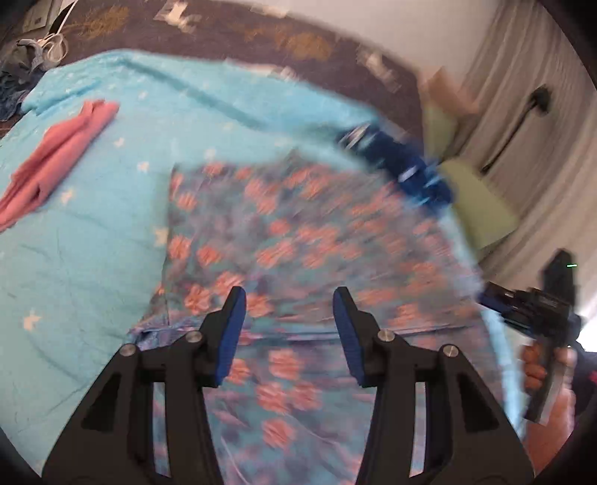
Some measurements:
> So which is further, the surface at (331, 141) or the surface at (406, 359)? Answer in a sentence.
The surface at (331, 141) is further.
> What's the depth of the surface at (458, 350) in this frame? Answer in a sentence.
It's about 6.0 cm away.
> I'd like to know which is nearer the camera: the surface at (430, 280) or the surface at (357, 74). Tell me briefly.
the surface at (430, 280)
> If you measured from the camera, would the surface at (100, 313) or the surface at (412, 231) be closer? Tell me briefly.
the surface at (100, 313)
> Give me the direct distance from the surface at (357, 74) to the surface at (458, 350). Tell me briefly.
Just about 105.7 cm.
